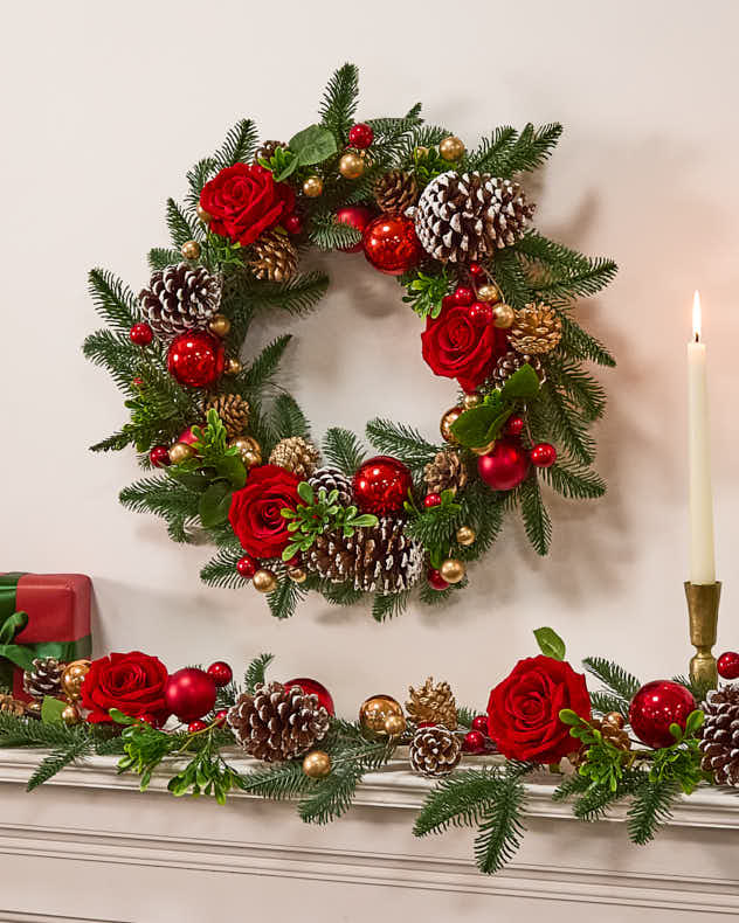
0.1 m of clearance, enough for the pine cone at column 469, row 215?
yes
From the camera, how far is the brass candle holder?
about 1.27 m
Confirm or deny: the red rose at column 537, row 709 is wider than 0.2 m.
no
